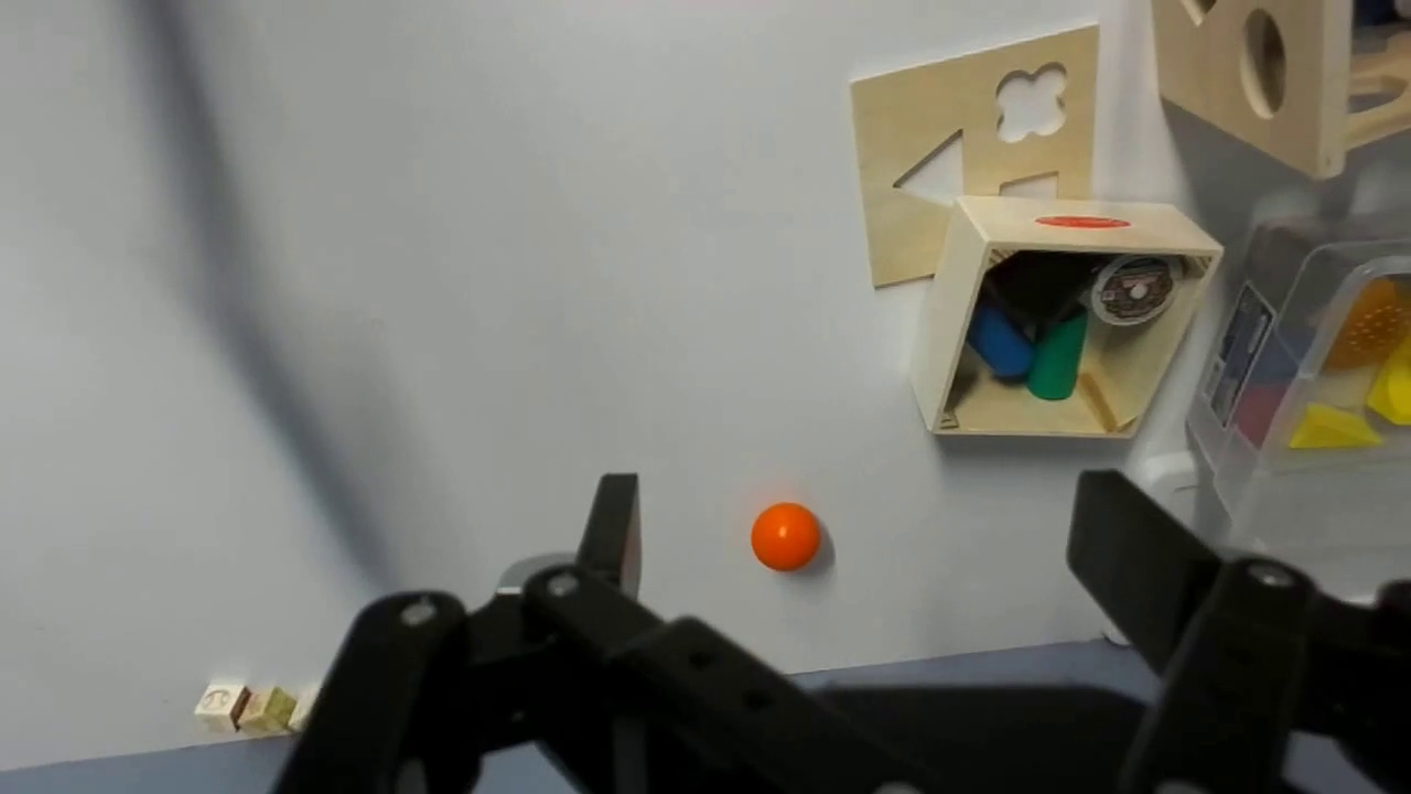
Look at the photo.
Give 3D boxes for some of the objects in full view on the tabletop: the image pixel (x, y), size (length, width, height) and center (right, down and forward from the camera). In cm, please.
- wooden box: [1121, 369], [14.5, 14.1, 7.0], [20.4, -4.4, 48.2] cm

